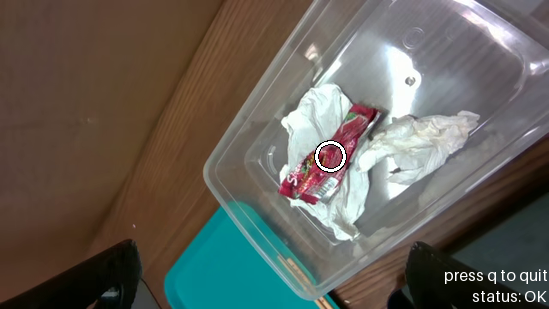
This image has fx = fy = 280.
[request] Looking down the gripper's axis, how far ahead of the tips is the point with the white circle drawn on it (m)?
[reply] roughly 0.206 meters
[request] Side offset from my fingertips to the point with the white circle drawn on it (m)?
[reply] right 0.063 meters
